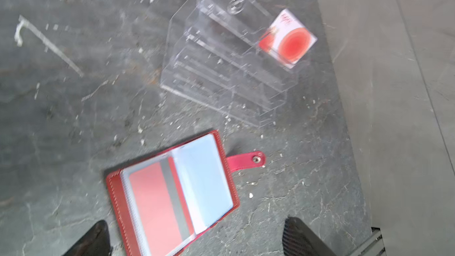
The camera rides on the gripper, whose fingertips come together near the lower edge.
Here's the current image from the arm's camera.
### Please estimate the fingertips' distance from the red card holder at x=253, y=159. Tell me briefly.
Looks like 9.2 inches.

